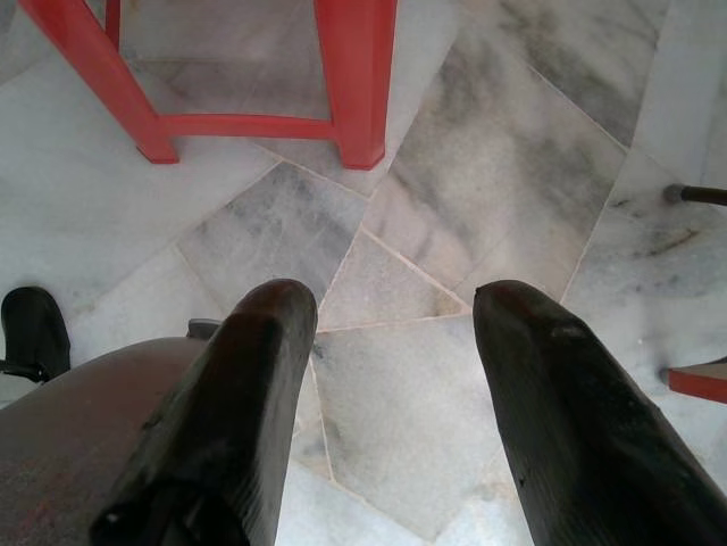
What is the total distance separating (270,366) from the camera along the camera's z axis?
0.07 m

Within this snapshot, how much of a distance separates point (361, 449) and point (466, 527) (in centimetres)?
18.1

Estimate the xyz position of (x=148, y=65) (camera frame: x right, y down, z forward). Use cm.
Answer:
(-30.2, -28.6, 64.0)

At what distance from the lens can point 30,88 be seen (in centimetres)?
62.6

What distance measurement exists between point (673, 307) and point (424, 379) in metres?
0.39

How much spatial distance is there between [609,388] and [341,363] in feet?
1.93

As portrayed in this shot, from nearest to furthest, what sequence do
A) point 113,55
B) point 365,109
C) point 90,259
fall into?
point 113,55
point 365,109
point 90,259

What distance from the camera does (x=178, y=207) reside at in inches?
24.86

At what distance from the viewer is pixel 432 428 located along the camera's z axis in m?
0.64

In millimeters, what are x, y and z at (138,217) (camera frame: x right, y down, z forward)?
(-309, -71, 627)

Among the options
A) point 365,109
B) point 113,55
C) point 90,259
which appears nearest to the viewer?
point 113,55

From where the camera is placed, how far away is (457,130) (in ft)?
2.19

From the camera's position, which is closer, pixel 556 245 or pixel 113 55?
pixel 113 55

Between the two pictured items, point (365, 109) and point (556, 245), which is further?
point (556, 245)

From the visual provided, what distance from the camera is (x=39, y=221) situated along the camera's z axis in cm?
61.8

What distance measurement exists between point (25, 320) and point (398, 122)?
0.57 meters

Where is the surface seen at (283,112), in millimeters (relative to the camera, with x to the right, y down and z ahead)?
(-114, -223, 649)

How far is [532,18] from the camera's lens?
690 mm

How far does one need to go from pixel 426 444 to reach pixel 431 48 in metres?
0.57

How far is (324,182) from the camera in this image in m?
0.65

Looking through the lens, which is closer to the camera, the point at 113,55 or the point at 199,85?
the point at 113,55

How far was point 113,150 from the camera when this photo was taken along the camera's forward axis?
629 mm

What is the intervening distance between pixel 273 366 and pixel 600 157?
2.428 feet
